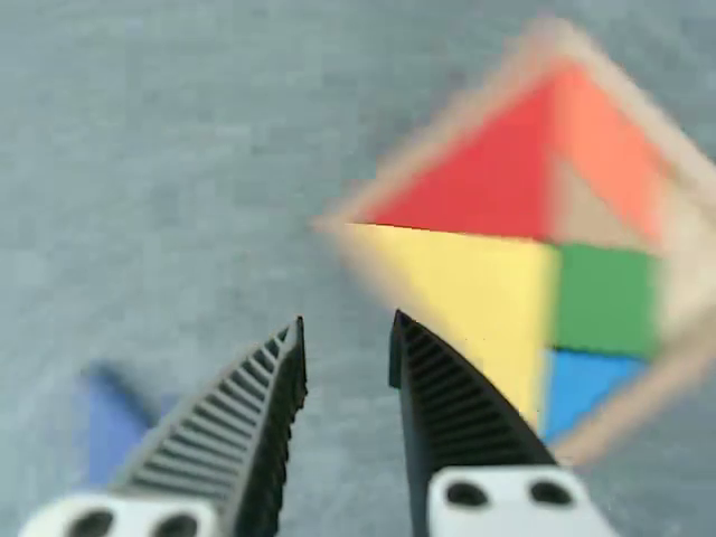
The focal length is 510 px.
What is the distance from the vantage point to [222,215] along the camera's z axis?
18.8 centimetres

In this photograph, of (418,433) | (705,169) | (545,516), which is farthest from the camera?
(705,169)

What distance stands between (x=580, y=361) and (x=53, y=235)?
19.5 centimetres

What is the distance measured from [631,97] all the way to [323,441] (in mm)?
160

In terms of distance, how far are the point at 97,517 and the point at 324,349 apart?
0.371 feet

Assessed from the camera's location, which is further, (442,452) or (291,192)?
(291,192)

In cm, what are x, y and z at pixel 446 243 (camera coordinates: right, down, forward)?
(3.4, -0.7, 17.2)

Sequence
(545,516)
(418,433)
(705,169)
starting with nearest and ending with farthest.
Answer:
(545,516)
(418,433)
(705,169)

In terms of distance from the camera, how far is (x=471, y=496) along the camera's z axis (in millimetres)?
75

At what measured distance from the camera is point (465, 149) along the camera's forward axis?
176 millimetres

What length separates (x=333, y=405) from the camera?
0.178 m

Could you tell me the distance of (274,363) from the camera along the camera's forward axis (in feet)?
0.335

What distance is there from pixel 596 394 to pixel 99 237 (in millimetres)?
185

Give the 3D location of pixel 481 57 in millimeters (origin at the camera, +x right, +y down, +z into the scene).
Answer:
(49, -74, 184)

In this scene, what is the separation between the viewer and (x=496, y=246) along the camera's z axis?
0.171 m

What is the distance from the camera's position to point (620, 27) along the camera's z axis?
0.600 ft

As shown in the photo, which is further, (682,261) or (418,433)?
(682,261)

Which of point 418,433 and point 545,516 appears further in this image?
point 418,433

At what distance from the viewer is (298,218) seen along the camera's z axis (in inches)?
7.29

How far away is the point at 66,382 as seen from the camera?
0.187 meters

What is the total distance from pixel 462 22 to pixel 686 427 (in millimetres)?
159

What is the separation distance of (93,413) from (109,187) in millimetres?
82

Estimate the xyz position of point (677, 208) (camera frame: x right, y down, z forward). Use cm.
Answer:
(11.3, -1.8, 17.4)
